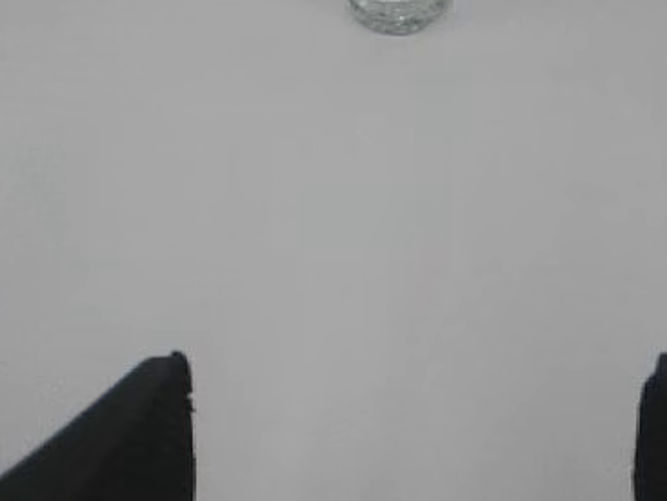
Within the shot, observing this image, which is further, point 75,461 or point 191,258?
point 191,258

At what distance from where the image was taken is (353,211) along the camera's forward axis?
424mm

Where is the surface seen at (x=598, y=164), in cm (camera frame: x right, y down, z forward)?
(13.0, -4.2, 42.7)

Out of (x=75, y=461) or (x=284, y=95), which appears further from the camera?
(x=284, y=95)

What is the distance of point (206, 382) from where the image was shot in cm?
38.0

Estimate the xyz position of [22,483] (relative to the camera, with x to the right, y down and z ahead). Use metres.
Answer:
(-0.030, 0.023, 0.093)

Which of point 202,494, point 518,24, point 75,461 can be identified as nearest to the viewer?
point 75,461

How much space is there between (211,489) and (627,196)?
0.745 ft

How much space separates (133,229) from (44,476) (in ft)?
1.12

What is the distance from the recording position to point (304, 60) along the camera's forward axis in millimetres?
487

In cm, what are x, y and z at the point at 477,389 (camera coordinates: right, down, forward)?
(5.9, 5.7, 36.5)

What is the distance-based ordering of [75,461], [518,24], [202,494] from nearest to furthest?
[75,461] → [202,494] → [518,24]

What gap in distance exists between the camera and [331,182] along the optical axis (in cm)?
43.5

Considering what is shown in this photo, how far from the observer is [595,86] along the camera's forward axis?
1.497ft

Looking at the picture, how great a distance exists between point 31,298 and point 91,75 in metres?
0.14

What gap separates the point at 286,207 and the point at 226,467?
12.7 centimetres

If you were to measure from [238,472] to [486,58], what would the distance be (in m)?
0.25

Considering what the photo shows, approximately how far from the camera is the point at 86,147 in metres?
0.46

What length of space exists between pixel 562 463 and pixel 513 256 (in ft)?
0.32

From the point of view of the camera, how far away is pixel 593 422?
1.155 ft

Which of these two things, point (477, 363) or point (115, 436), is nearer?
point (115, 436)

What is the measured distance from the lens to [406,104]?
0.46 meters

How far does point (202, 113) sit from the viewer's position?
1.540ft
